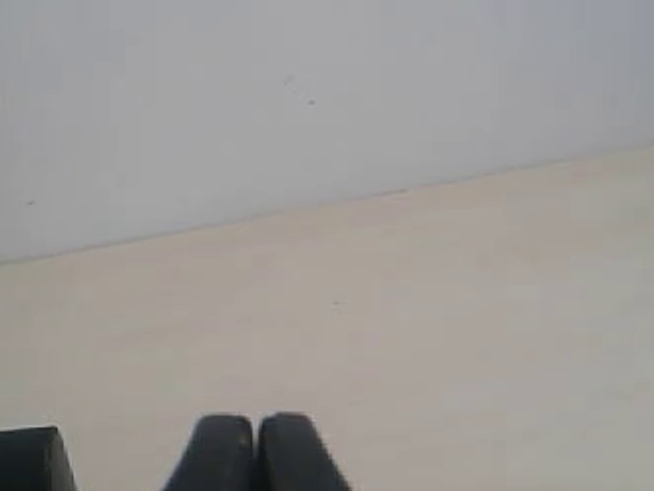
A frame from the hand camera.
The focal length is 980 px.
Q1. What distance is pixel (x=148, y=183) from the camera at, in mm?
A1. Pixel (x=148, y=183) has a depth from the camera of 683 mm.

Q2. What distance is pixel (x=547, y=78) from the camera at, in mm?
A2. Pixel (x=547, y=78) has a depth from the camera of 694 mm.

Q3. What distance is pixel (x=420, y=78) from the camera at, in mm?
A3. Pixel (x=420, y=78) has a depth from the camera of 679 mm.

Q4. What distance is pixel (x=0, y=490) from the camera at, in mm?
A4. Pixel (x=0, y=490) has a depth from the camera of 381 mm.

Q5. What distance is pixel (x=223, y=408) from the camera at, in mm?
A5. Pixel (x=223, y=408) has a depth from the camera of 507 mm.

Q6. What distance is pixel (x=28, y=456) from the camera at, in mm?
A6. Pixel (x=28, y=456) has a depth from the camera of 381 mm.

